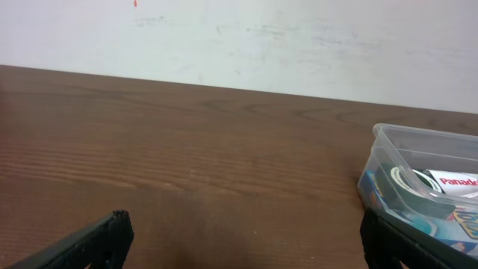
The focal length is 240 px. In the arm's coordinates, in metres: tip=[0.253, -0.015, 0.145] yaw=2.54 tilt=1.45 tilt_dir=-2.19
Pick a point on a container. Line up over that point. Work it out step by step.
Container: pixel (419, 181)
Going straight down, the gripper lands: below the image
Offset right in the image ≈ 0.187 m
Offset up in the image ≈ 0.113 m
Image right, in the arm's axes = (cos(yaw), sin(yaw)) = (cos(2.54), sin(2.54)) = (-0.824, 0.566)
Image up, in the arm's axes = (-sin(yaw), cos(yaw)) = (-0.566, -0.824)
Move = offset right × image right + offset up × image up = 0.187 × (-0.824, 0.566) + 0.113 × (-0.566, -0.824) = (-0.218, 0.013) m
Goal = tip + move = (0.253, -0.015) + (-0.218, 0.013) = (0.035, -0.002) m
Distance to move = √((-0.218)² + 0.013²) = 0.218 m
Lined up before moving (within 0.02 m)? 0.218 ≥ 0.02, so no
